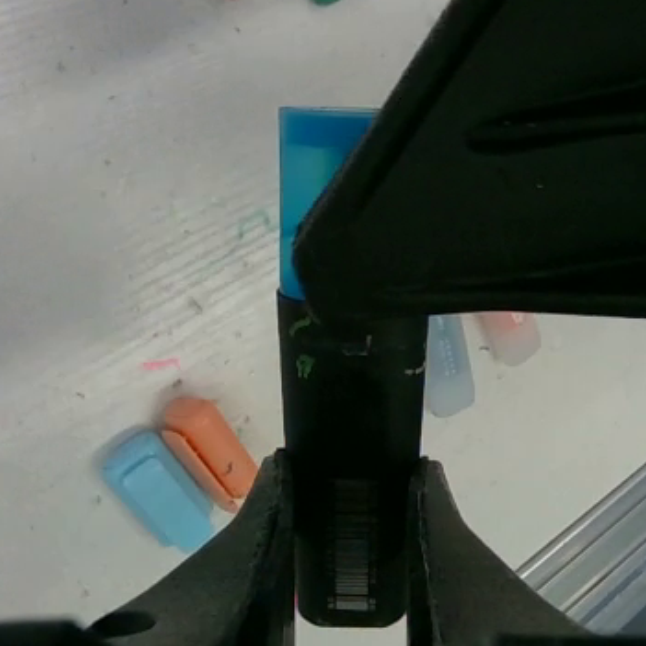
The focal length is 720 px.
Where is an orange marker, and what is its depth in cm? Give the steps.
Location: (199, 433)
Edges: (187, 468), (234, 433)
Apparent size = sqrt((234 - 187)^2 + (468 - 433)^2) = 59 px
Physical size: about 2.0 cm
Depth = focal length * physical size / apparent size = 720 * 2.0 / 59 = 24.4 cm
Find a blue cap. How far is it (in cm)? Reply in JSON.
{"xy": [317, 138], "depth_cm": 11.9}
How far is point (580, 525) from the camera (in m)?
0.404
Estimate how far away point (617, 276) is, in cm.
9.1
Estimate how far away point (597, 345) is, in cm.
37.8
